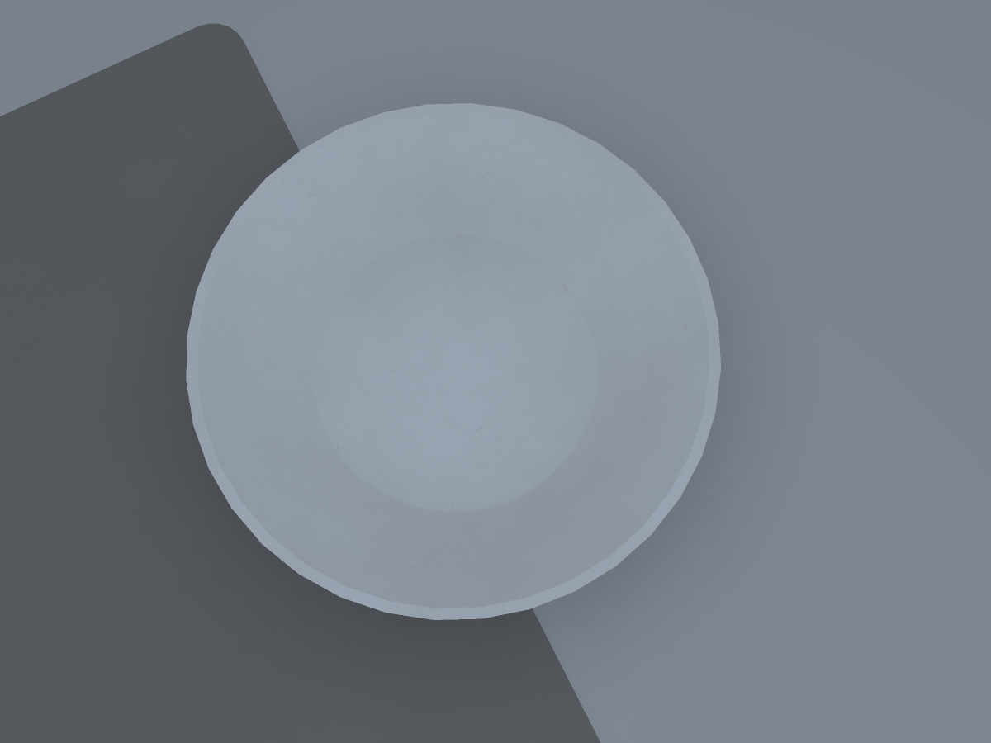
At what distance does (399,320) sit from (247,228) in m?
0.049

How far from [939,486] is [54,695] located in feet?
0.799

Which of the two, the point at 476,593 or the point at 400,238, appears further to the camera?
the point at 400,238

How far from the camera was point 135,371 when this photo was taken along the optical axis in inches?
18.39

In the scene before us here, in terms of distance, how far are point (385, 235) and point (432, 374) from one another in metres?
0.042

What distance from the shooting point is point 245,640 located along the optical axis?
449 mm

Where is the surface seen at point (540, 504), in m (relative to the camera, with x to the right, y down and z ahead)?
(0.012, 0.036, 0.450)

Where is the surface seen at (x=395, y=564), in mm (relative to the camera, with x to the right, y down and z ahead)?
(-26, 50, 438)

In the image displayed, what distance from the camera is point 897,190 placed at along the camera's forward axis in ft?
1.574

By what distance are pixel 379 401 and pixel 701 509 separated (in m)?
0.092

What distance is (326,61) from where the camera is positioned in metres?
0.490

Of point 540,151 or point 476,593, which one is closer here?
point 476,593

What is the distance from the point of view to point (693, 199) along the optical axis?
47.9cm

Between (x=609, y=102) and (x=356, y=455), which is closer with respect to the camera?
(x=356, y=455)

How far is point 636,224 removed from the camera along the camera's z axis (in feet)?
1.500

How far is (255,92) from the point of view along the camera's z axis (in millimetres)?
488

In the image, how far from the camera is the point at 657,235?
1.490ft
